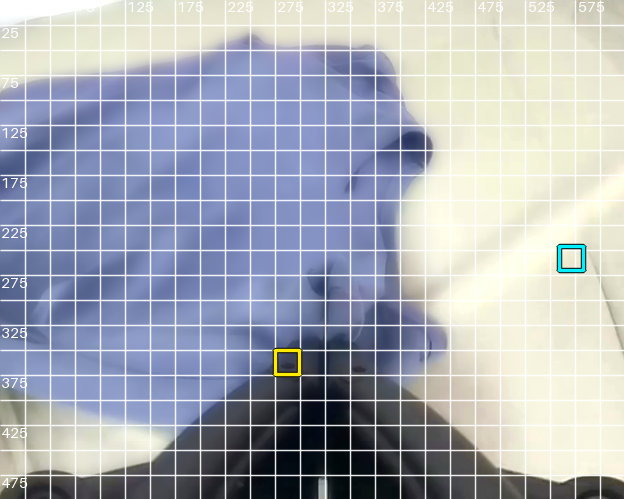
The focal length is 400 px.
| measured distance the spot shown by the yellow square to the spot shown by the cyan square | 9.4in |
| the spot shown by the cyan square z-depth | 9.6in |
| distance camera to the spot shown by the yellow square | 4.1in |
